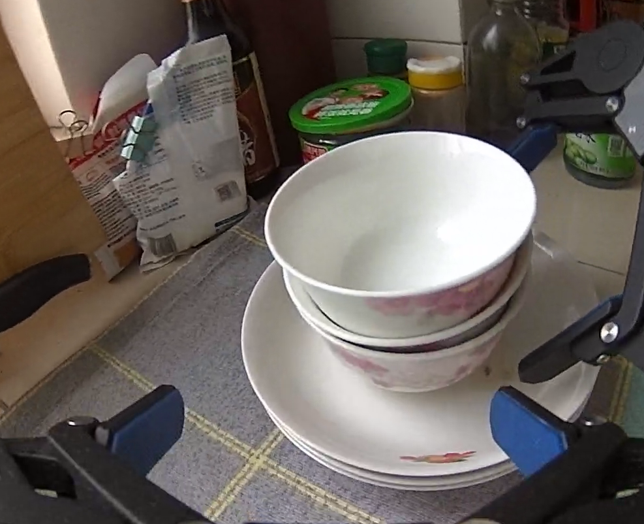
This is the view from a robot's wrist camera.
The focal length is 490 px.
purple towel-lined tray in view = No
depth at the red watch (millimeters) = No red watch in this image
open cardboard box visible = No
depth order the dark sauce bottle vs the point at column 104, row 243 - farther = dark sauce bottle
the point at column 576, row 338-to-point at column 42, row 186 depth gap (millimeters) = 139
